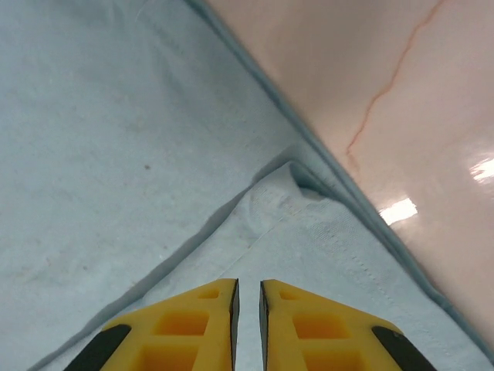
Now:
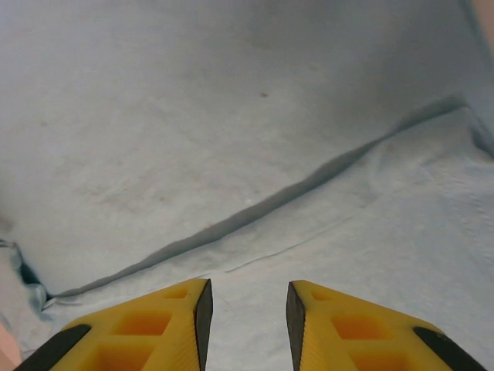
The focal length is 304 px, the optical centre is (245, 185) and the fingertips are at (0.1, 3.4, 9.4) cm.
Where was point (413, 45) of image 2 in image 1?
[243, 118]
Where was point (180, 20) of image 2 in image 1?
[62, 115]
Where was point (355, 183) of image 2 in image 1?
[236, 229]
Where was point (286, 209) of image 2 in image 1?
[189, 260]
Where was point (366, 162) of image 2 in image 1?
[238, 211]
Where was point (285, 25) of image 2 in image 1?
[147, 112]
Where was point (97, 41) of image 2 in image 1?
out of view
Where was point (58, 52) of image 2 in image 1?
out of view
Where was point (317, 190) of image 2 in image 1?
[208, 240]
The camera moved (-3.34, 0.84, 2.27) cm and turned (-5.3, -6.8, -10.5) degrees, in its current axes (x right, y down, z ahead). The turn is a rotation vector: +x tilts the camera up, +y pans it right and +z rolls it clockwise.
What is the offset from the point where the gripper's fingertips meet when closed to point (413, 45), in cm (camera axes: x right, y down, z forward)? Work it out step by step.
Match in image 1: (243, 118)
Lens distortion: small
With the camera's turn undone = (243, 118) rotated by (5.3, 6.8, 10.5) degrees = (295, 91)
Shift in x = 295 - 413 = -118 px
Pixels from centre = 295 - 245 = 50 px
Depth = (focal length * move right - pixels from centre * move ahead) / shift = (304 * (-3.34) - 50 * 2.27) / (-118) = (-1015.36 - 113.5) / (-118) = -1128.86 / (-118) = 9.6 cm
Right of the camera = (x - centre x) * depth / focal length = (413 - 245) * 9.6 / 304 = 5.3 cm
Down from the camera = (y - centre y) * depth / focal length = (45 - 185) * 9.6 / 304 = -4.4 cm
Offset = (right, down, depth) - fingertips = (5.3, -4.4, 9.6) - (0.1, 3.4, 9.4) = (5.2, -7.8, 0.2) cm
Between the fingers? no
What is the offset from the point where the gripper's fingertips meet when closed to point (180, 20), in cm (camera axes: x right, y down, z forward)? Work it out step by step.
Match in image 1: (62, 115)
Lens distortion: small
With the camera's turn undone = (62, 115) rotated by (5.3, 6.8, 10.5) degrees = (121, 61)
Shift in x = 121 - 180 = -59 px
Pixels from centre = 121 - 245 = -124 px
Depth = (focal length * move right - pixels from centre * move ahead) / shift = (304 * (-3.34) - (-124) * 2.27) / (-59) = (-1015.36 - (-281.48)) / (-59) = -733.88 / (-59) = 12.4 cm
Right of the camera = (x - centre x) * depth / focal length = (180 - 245) * 12.4 / 304 = -2.7 cm
Down from the camera = (y - centre y) * depth / focal length = (20 - 185) * 12.4 / 304 = -6.7 cm
Offset = (right, down, depth) - fingertips = (-2.7, -6.7, 12.4) - (0.1, 3.4, 9.4) = (-2.8, -10.1, 3.0) cm
Between the fingers? no
